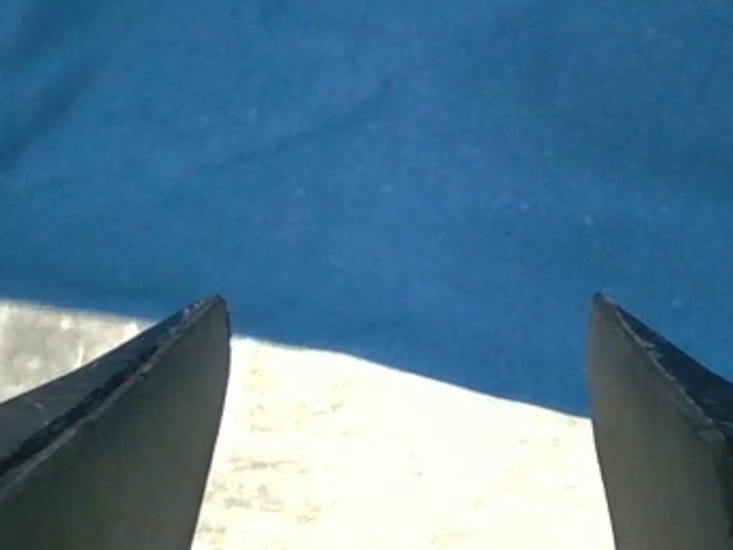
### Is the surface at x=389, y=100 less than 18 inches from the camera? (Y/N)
Y

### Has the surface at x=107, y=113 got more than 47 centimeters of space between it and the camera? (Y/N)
N

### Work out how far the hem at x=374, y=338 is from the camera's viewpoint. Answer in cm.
25.9 centimeters or so.

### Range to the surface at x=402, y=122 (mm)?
230 millimeters.

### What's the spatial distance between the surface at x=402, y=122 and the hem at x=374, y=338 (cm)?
My estimate is 6.9 centimeters.

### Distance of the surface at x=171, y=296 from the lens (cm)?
Around 27.4 centimeters.

